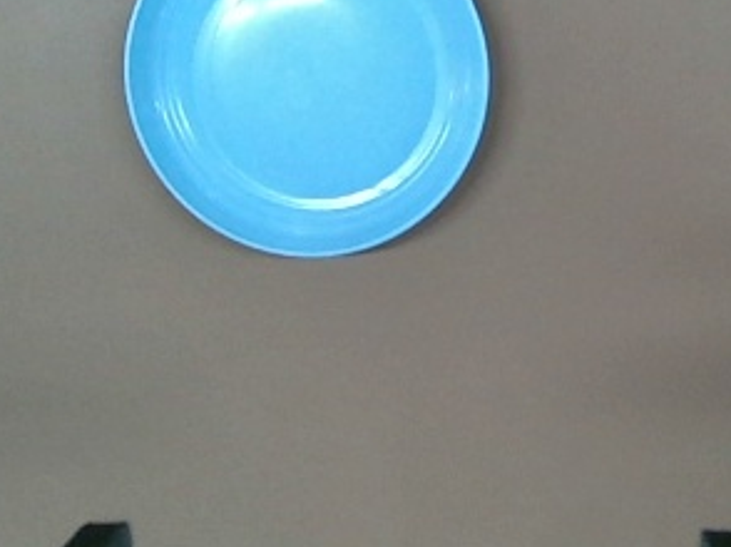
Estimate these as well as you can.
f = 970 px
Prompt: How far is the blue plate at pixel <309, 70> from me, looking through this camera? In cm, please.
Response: Looks like 54.3 cm.

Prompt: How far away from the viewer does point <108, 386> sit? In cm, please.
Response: Roughly 61.2 cm.

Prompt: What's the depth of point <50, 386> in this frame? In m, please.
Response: Roughly 0.617 m.

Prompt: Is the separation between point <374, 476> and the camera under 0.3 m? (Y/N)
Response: N

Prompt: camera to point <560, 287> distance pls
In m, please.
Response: 0.559 m, roughly.

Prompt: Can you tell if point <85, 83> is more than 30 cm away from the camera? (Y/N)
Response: Y

